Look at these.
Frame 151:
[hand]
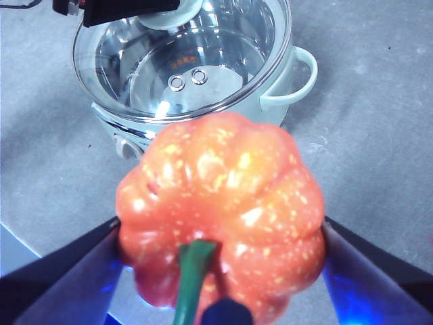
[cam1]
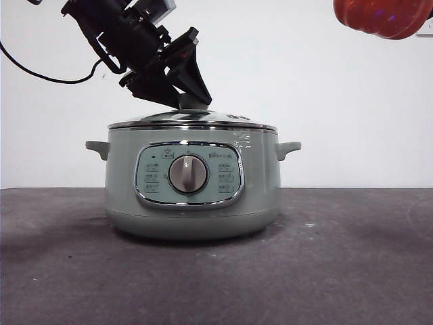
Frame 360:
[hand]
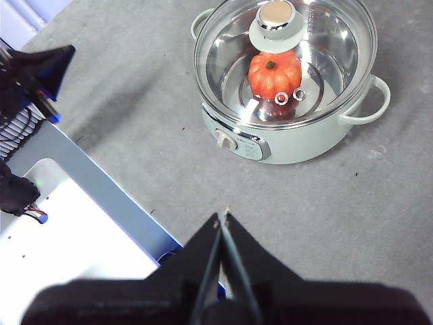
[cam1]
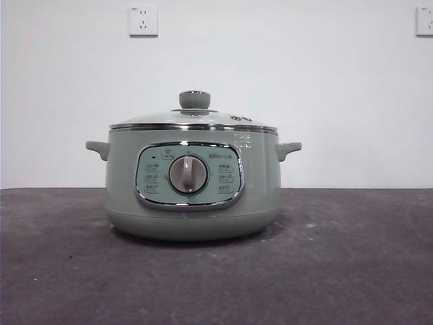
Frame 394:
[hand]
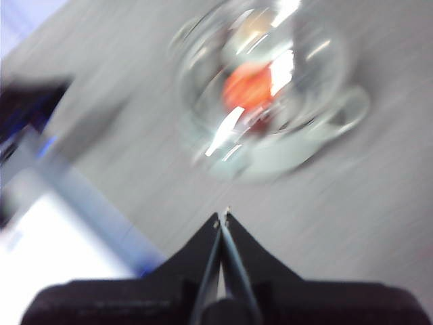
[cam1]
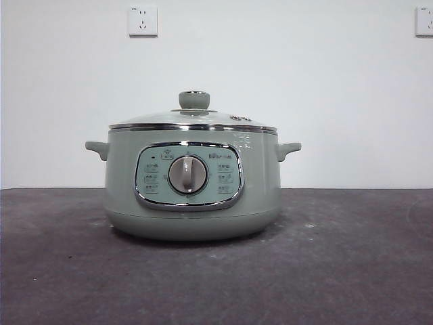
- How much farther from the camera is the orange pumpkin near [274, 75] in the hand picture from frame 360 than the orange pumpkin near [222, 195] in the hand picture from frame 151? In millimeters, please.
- 344 millimeters
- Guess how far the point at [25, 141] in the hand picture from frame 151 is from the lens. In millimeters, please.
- 479 millimeters
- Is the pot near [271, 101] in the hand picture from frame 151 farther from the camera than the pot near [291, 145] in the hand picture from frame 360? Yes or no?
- no
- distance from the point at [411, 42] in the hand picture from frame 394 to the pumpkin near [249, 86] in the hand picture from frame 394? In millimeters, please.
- 346 millimeters
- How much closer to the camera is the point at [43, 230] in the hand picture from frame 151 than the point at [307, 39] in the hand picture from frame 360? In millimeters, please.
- 72 millimeters
